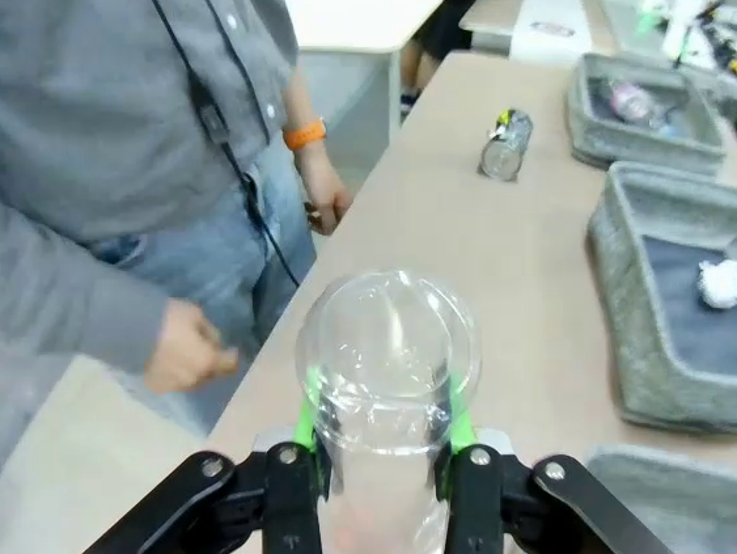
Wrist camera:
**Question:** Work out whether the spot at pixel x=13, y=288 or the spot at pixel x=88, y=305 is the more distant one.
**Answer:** the spot at pixel x=88, y=305

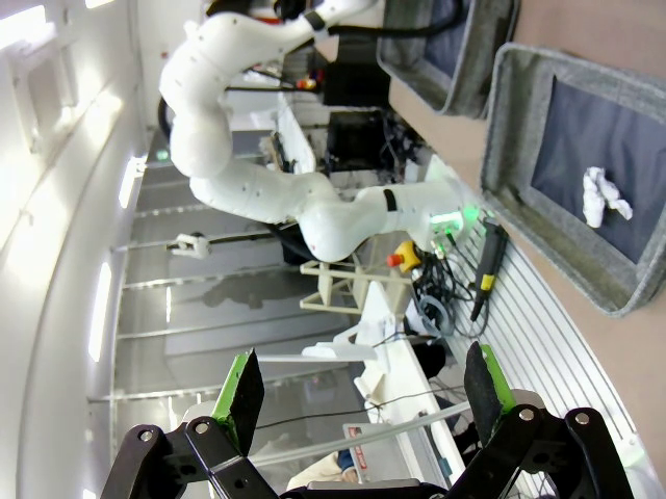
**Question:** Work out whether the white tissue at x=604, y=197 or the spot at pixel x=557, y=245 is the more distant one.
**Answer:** the spot at pixel x=557, y=245

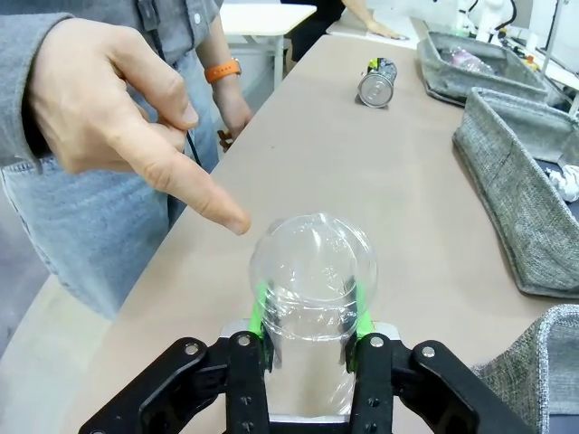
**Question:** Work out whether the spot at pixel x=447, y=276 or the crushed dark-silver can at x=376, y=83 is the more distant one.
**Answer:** the crushed dark-silver can at x=376, y=83

